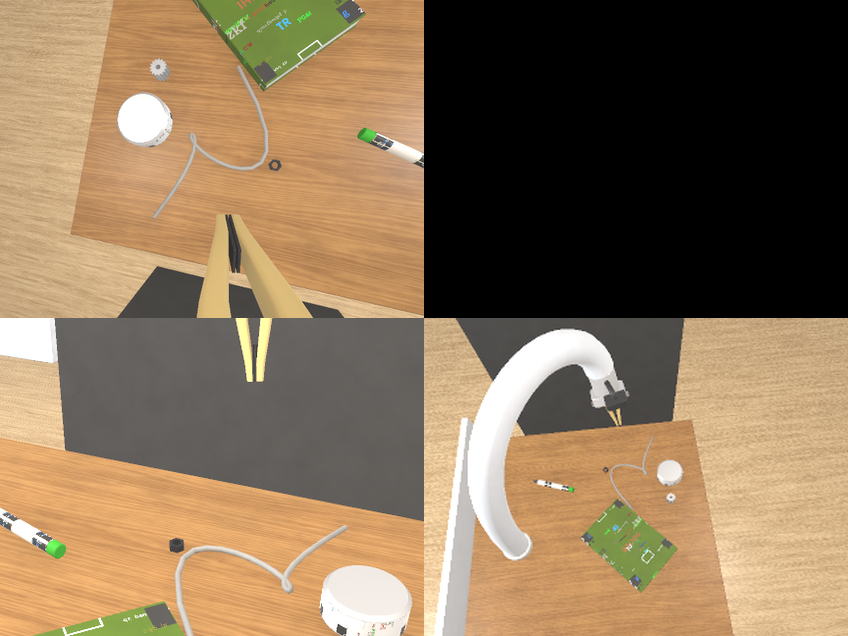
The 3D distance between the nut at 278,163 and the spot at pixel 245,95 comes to 121 mm.
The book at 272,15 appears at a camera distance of 323 mm.
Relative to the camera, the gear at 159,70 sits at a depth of 332 mm.
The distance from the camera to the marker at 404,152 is 302 mm.
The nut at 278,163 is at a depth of 321 mm.
